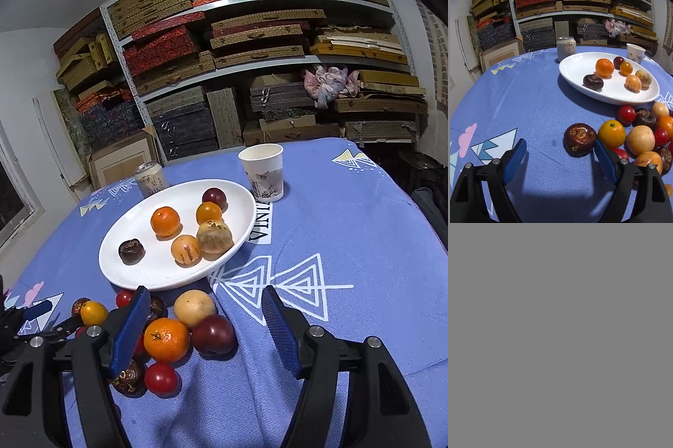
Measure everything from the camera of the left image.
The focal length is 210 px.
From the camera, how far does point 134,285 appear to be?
0.229m

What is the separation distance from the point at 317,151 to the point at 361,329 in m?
0.422

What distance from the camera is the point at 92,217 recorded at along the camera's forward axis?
505 mm

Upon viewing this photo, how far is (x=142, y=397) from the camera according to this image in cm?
14.1

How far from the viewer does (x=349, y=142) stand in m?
0.456

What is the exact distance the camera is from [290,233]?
279 mm

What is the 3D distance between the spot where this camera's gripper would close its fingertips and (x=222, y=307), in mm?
94

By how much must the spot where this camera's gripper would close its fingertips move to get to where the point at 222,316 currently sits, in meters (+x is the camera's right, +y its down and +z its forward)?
(0.009, 0.039, 0.049)

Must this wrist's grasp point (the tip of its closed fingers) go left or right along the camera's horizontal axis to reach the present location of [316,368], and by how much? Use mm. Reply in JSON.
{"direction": "right", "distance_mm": 42}

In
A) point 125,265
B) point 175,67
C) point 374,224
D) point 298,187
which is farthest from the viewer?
point 175,67

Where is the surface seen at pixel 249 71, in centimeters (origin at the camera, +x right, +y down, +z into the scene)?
(17.7, -94.8, 107.0)

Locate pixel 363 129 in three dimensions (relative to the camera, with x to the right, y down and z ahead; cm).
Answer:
(82.5, -56.1, 95.6)

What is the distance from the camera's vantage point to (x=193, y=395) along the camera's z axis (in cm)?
14.1

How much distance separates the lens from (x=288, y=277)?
0.222 meters

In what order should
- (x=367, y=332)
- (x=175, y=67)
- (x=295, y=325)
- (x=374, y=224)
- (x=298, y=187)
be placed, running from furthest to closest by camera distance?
(x=175, y=67) → (x=298, y=187) → (x=374, y=224) → (x=367, y=332) → (x=295, y=325)

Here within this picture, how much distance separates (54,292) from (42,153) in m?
1.365

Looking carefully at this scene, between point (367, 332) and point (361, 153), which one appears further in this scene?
point (361, 153)

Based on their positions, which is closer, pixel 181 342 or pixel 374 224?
pixel 181 342

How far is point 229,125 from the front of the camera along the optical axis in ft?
4.103

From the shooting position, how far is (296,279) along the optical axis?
21.7 cm

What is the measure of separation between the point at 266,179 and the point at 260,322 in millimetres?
215

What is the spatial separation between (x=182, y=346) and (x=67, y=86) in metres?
1.999

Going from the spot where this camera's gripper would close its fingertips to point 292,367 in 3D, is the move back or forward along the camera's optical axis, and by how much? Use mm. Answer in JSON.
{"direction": "back", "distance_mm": 63}

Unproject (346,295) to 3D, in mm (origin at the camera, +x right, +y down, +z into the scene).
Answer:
(127, 70, 181)

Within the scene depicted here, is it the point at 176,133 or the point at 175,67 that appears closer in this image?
the point at 175,67

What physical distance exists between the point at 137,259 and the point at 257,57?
1.219 metres

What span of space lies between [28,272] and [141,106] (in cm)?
123.1
